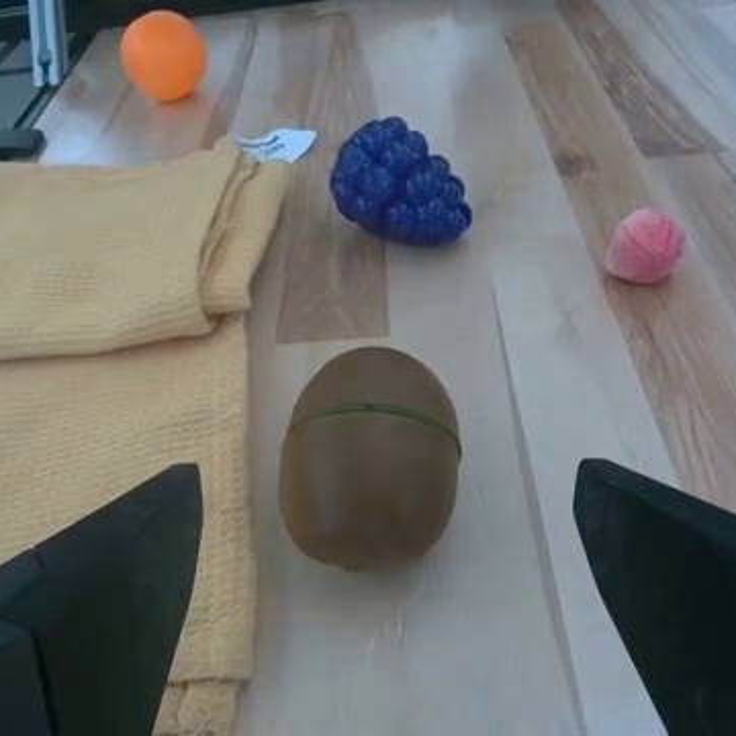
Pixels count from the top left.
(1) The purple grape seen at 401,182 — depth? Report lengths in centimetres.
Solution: 27.6 cm
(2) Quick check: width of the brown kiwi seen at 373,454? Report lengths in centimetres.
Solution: 5.0 cm
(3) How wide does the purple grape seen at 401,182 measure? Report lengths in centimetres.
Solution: 4.3 cm
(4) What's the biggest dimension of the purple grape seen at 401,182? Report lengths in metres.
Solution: 0.062 m
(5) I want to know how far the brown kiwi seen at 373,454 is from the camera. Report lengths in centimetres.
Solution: 17.3 cm
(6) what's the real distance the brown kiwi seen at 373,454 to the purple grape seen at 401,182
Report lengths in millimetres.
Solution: 145 mm
